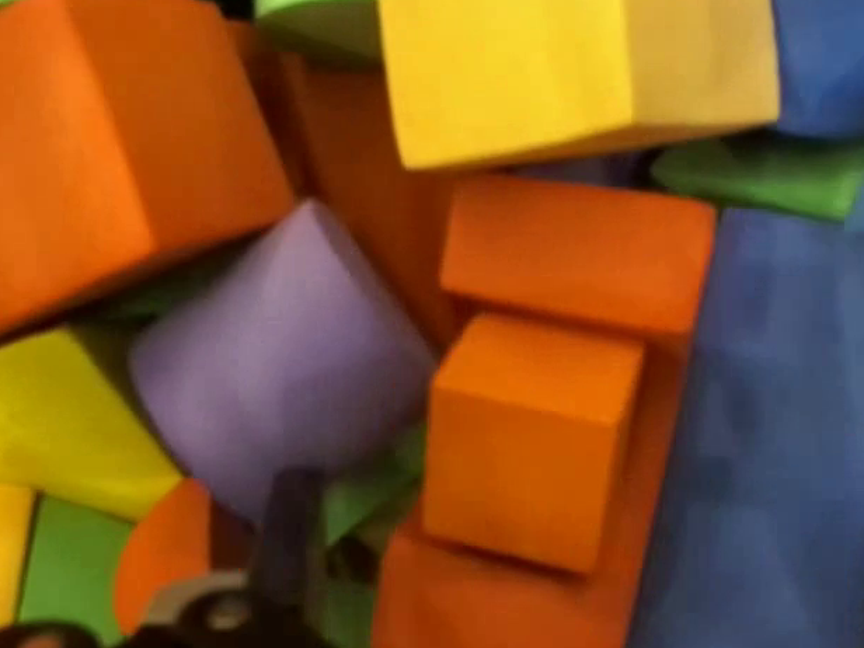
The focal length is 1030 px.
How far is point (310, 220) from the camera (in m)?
0.151
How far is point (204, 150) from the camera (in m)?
0.146
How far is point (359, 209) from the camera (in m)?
0.166
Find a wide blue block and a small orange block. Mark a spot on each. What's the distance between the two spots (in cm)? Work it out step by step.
Wide blue block: pixel (832, 317), depth ≈ 14.9 cm
Small orange block: pixel (589, 254), depth ≈ 14.2 cm
Difference across the image ≈ 3.7 cm
Depth difference = 14.9 - 14.2 = 0.7 cm
Straight-line distance = √(difference across the image² + depth difference²) = √(3.7² + 0.7²) = 3.8 cm
